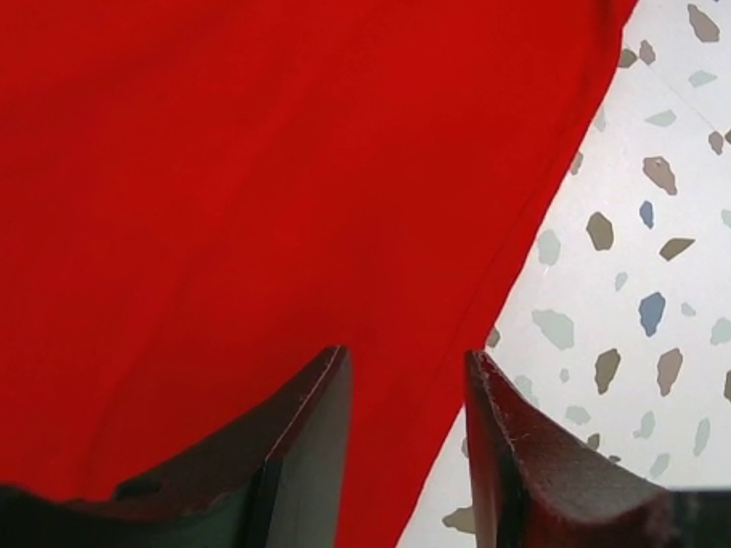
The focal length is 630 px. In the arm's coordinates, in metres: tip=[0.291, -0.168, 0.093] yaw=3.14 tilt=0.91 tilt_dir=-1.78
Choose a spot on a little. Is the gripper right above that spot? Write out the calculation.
Little: pixel (402, 380)
Where the gripper would land: (357, 334)
Offset right in the picture: about 0.017 m
Offset up in the picture: about -0.017 m
Picture right, in the arm's axes = (cos(yaw), sin(yaw)) = (cos(3.14), sin(3.14)) = (-1.000, 0.002)
Picture up, in the arm's axes = (-sin(yaw), cos(yaw)) = (-0.002, -1.000)
Move = offset right * picture right + offset up * picture up = 0.017 * (-1.000, 0.002) + (-0.017) * (-0.002, -1.000) = (-0.017, 0.017) m
New position = tip + move = (0.291, -0.168) + (-0.017, 0.017) = (0.274, -0.151) m
Distance to move = sqrt((-0.017)^2 + 0.017^2) = 0.024 m
Lined up (within 0.02 m)? 0.024 >= 0.02, so no
